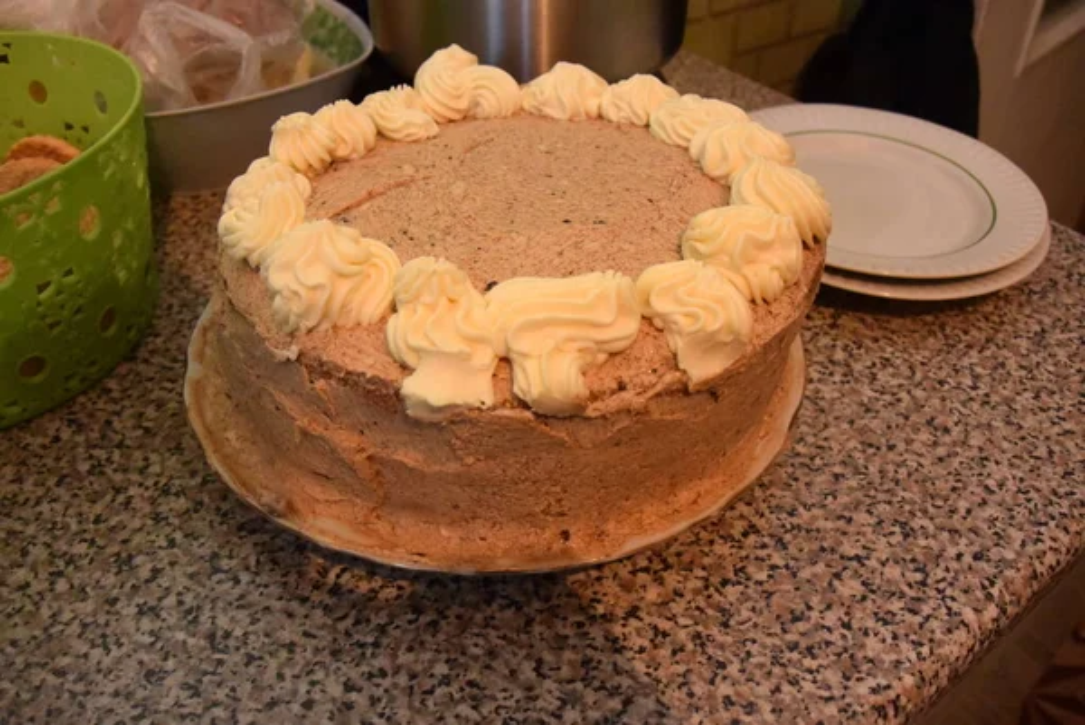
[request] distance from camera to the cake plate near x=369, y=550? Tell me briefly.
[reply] Estimated at 554 millimetres.
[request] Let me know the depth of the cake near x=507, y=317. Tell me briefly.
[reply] Roughly 530 millimetres.
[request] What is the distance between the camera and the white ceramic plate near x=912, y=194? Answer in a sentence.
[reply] It's about 779 millimetres away.
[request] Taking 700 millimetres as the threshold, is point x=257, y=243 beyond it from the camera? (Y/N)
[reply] N.
